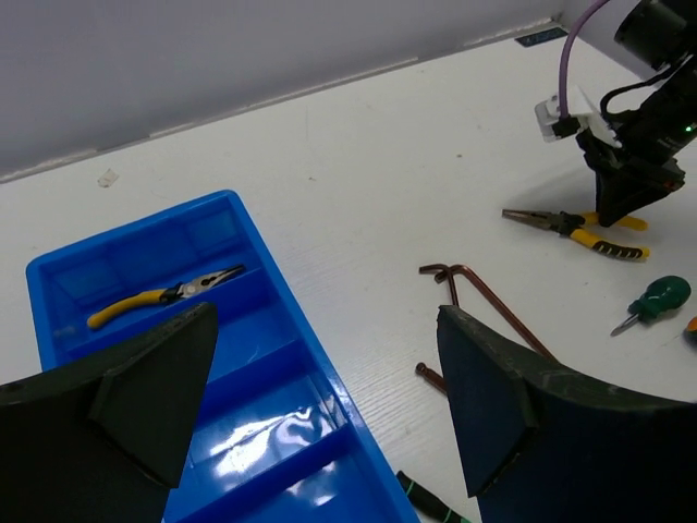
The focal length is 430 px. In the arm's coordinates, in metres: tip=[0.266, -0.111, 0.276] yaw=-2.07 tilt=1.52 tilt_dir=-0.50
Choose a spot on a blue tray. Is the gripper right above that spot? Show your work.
Blue tray: at (243, 465)
Going straight down, the gripper lands at: (325, 469)
Offset right in the picture ≈ -0.070 m
Offset up in the picture ≈ 0.003 m
Picture right, in the arm's axes = (cos(yaw), sin(yaw)) = (cos(-2.07), sin(-2.07)) = (-0.479, -0.878)
Picture up, in the arm's axes = (-sin(yaw), cos(yaw)) = (0.878, -0.479)
Move = offset right × picture right + offset up × picture up = -0.070 × (-0.479, -0.878) + 0.003 × (0.878, -0.479) = (0.036, 0.060) m
New position = tip + move = (0.266, -0.111) + (0.036, 0.060) = (0.302, -0.051) m
Distance to move = √(0.036² + 0.060²) = 0.070 m
Lined up (within 0.02 m)? 0.070 ≥ 0.02, so no
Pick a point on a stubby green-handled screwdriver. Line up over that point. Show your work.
Stubby green-handled screwdriver: at (667, 294)
Going straight down, the gripper lands at: (325, 469)
Offset right in the picture ≈ 0.347 m
Offset up in the picture ≈ 0.161 m
Picture right, in the arm's axes = (cos(yaw), sin(yaw)) = (cos(-2.07), sin(-2.07)) = (-0.479, -0.878)
Picture up, in the arm's axes = (-sin(yaw), cos(yaw)) = (0.878, -0.479)
Move = offset right × picture right + offset up × picture up = 0.347 × (-0.479, -0.878) + 0.161 × (0.878, -0.479) = (-0.025, -0.382) m
New position = tip + move = (0.266, -0.111) + (-0.025, -0.382) = (0.241, -0.493) m
Distance to move = √((-0.025)² + (-0.382)²) = 0.383 m
Lined up already (within 0.02 m)? 0.383 ≥ 0.02, so no
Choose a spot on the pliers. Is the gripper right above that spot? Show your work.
Pliers: at (148, 296)
Going straight down, the gripper lands at: (325, 469)
Offset right in the picture ≈ -0.186 m
Offset up in the picture ≈ 0.159 m
Picture right, in the arm's axes = (cos(yaw), sin(yaw)) = (cos(-2.07), sin(-2.07)) = (-0.479, -0.878)
Picture up, in the arm's axes = (-sin(yaw), cos(yaw)) = (0.878, -0.479)
Move = offset right × picture right + offset up × picture up = -0.186 × (-0.479, -0.878) + 0.159 × (0.878, -0.479) = (0.229, 0.087) m
New position = tip + move = (0.266, -0.111) + (0.229, 0.087) = (0.495, -0.024) m
Distance to move = √(0.229² + 0.087²) = 0.245 m
Lined up (within 0.02 m)? 0.245 ≥ 0.02, so no
